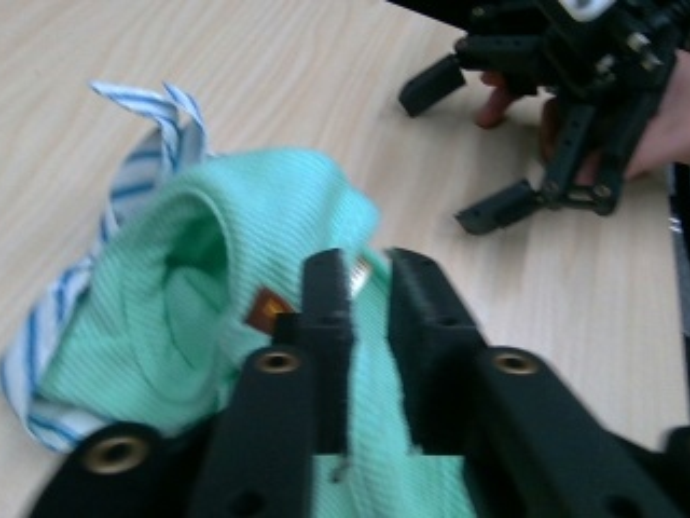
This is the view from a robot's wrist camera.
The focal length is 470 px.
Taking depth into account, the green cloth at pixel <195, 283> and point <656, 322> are 242 millimeters apart.
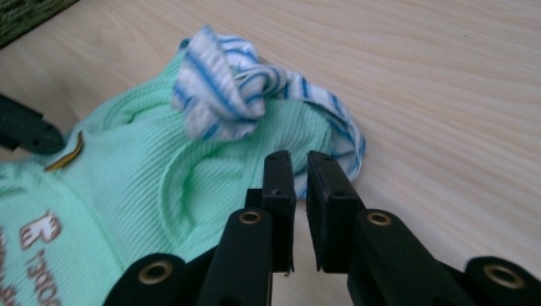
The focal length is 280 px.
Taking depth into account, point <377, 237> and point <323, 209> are 17 millimeters apart.
